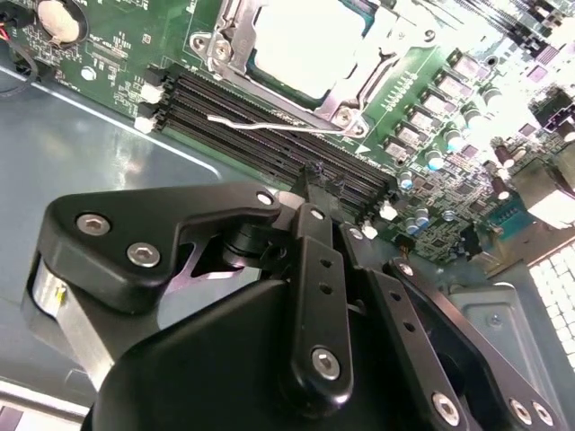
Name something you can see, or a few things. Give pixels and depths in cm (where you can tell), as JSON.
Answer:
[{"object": "cpu cover", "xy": [278, 92], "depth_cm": 18.4}, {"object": "thin wire locking lever", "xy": [260, 125]}]

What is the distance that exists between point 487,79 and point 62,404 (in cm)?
21.5

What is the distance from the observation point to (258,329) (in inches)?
2.83

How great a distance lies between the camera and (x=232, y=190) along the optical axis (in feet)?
0.35

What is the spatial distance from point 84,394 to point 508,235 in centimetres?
23.0

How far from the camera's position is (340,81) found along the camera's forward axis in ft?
0.57

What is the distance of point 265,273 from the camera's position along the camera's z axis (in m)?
0.11

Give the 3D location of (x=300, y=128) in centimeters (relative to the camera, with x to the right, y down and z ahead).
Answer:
(0.8, -4.7, 19.8)

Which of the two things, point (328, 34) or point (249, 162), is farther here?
point (249, 162)

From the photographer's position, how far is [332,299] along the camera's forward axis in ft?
0.26

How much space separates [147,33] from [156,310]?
0.514 feet

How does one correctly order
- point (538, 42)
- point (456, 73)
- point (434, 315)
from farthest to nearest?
point (456, 73)
point (538, 42)
point (434, 315)

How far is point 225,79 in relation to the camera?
0.18 m

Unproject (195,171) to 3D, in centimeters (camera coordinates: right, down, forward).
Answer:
(-5.4, -2.5, 21.3)

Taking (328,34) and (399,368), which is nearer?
(399,368)

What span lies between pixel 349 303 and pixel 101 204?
0.222 feet

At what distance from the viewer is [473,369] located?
0.09 m

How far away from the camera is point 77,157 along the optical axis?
7.17 inches
